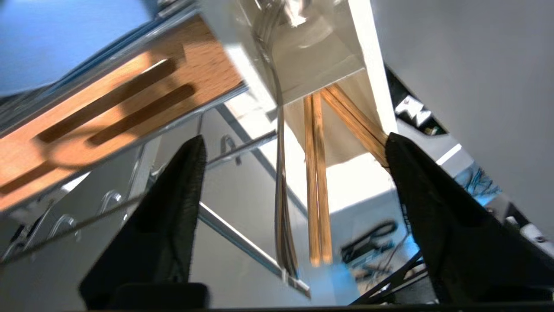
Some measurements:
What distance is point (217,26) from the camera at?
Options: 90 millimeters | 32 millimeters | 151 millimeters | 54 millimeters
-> 151 millimeters
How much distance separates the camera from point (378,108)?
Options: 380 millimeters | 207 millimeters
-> 207 millimeters
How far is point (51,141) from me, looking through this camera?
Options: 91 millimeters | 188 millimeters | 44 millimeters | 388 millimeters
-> 188 millimeters
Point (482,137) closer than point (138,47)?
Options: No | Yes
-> No
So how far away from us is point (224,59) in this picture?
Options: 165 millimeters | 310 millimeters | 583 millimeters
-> 165 millimeters
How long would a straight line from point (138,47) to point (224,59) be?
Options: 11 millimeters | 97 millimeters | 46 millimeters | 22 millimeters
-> 46 millimeters
